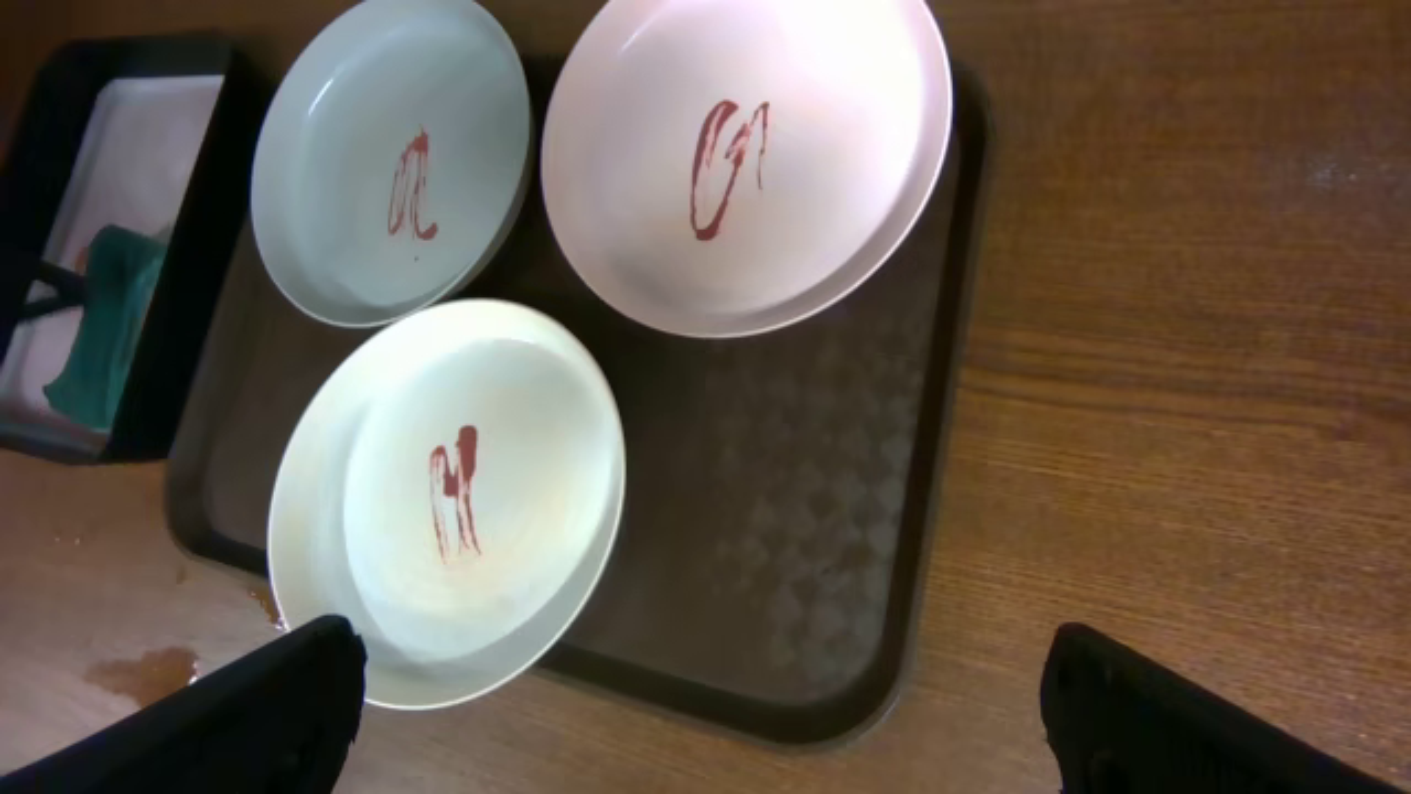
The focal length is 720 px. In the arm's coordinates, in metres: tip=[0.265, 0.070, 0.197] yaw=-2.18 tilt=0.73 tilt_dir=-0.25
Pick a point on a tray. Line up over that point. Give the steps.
Tray: pixel (816, 554)
Going straight down, the gripper lands at: (857, 603)
Gap right in the picture ≈ -0.015 m
Gap up in the picture ≈ 0.019 m
Picture right, in the arm's axes = (cos(yaw), sin(yaw)) = (cos(-2.18), sin(-2.18)) = (-0.572, -0.820)
Picture up, in the arm's axes = (-sin(yaw), cos(yaw)) = (0.820, -0.572)
Move = gap right × picture right + gap up × picture up = -0.015 × (-0.572, -0.820) + 0.019 × (0.820, -0.572) = (0.024, 0.001) m
Goal = tip + move = (0.265, 0.070) + (0.024, 0.001) = (0.289, 0.071) m
Distance to move = √(0.024² + 0.001²) = 0.024 m
Lined up before moving (within 0.02 m)? 0.024 ≥ 0.02, so no
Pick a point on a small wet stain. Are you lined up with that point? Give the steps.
Small wet stain: pixel (155, 664)
Going straight down, the gripper lands at: (857, 603)
Gap right in the picture ≈ -0.384 m
Gap up in the picture ≈ -0.040 m
Picture right, in the arm's axes = (cos(yaw), sin(yaw)) = (cos(-2.18), sin(-2.18)) = (-0.572, -0.820)
Picture up, in the arm's axes = (-sin(yaw), cos(yaw)) = (0.820, -0.572)
Move = gap right × picture right + gap up × picture up = -0.384 × (-0.572, -0.820) + (-0.040) × (0.820, -0.572) = (0.187, 0.338) m
Goal = tip + move = (0.265, 0.070) + (0.187, 0.338) = (0.452, 0.408) m
Distance to move = √(0.187² + 0.338²) = 0.386 m
Lined up (within 0.02 m)? 0.386 ≥ 0.02, so no
